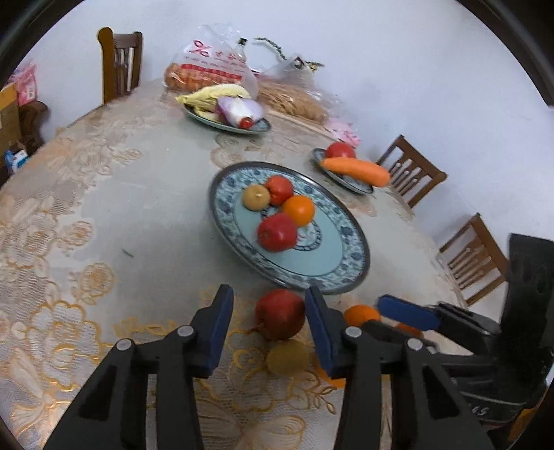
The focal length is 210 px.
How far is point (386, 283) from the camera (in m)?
0.222
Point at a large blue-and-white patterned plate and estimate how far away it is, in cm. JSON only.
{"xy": [332, 273], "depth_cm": 18.2}
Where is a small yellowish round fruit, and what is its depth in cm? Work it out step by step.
Position in the image: (256, 196)
Endpoints: (240, 197), (270, 197)
Span in pixels = 270 − 240 = 30 px
True span ≈ 2.7 cm
Depth = focal length × true span / span in pixels = 210 × 2.7 / 30 = 18.9 cm
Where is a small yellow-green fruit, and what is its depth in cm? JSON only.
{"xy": [287, 357], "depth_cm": 10.5}
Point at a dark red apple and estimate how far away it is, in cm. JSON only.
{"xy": [279, 319], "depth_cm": 11.0}
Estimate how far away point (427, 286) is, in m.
0.266
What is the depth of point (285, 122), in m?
0.546
